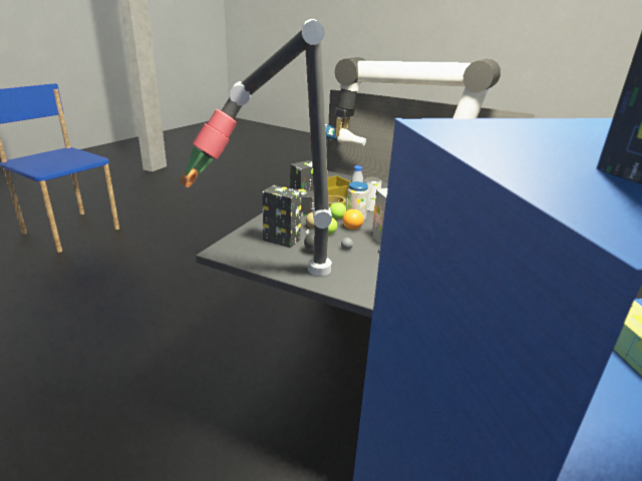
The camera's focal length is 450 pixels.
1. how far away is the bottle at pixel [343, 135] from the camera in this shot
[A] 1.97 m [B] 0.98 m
[A] 1.97 m
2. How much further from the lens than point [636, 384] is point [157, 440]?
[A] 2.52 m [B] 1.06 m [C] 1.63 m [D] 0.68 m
[B] 1.06 m
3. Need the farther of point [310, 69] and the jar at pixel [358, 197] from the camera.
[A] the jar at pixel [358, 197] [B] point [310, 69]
[A] the jar at pixel [358, 197]
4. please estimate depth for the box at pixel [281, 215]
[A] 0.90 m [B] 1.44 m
[B] 1.44 m
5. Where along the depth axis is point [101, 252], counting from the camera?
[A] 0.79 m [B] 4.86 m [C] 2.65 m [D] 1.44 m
[C] 2.65 m
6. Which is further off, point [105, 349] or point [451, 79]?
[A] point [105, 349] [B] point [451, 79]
[A] point [105, 349]
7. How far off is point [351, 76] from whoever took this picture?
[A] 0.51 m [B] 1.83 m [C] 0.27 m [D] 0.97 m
[B] 1.83 m
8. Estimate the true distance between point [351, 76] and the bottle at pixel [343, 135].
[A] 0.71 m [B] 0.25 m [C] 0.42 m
[B] 0.25 m
